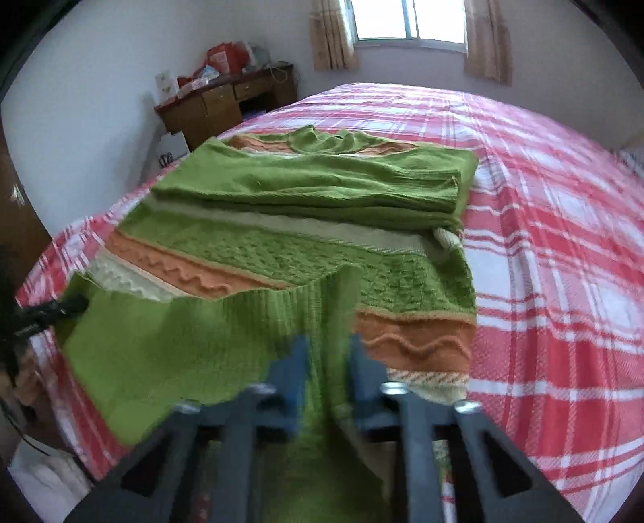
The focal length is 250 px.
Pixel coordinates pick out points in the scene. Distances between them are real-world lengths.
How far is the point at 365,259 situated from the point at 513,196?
0.584 feet

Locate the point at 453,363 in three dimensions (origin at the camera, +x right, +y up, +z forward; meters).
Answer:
(0.057, -0.037, 0.095)

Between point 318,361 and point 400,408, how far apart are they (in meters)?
0.047

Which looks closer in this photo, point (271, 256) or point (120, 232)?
point (271, 256)

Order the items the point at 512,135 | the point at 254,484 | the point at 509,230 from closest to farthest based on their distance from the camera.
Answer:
the point at 254,484, the point at 509,230, the point at 512,135

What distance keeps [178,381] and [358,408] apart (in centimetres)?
9.9

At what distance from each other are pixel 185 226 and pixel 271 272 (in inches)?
4.80

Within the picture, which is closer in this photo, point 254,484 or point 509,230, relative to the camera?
point 254,484

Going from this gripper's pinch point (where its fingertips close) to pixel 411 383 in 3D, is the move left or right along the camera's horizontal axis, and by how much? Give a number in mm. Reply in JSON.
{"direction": "right", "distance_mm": 38}

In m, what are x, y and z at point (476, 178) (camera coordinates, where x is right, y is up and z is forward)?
(0.171, 0.112, 0.223)

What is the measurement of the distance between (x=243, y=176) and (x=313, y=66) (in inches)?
87.30

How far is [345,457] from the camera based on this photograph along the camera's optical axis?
79mm

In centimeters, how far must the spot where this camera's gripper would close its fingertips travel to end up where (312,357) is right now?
2.6

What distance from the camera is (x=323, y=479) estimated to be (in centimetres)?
7.4

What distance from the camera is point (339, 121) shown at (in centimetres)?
39.5

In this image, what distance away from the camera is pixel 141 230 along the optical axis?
0.224m

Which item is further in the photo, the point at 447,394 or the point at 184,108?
the point at 184,108

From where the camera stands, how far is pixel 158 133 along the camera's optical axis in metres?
1.329

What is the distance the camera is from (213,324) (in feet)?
0.405

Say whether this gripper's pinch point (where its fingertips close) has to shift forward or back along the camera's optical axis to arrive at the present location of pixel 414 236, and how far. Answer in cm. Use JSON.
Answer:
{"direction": "forward", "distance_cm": 2.4}

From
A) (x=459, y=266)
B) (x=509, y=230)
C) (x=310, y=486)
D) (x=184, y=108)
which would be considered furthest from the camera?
(x=184, y=108)

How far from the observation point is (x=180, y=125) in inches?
51.06

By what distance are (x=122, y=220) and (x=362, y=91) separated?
34.44 inches

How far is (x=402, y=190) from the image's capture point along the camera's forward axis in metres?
0.175

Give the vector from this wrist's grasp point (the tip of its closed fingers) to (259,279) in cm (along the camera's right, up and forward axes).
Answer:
(-4.0, 3.6, 1.9)

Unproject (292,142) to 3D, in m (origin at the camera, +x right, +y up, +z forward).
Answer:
(-0.045, 0.194, 0.313)

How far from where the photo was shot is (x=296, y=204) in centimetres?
18.4
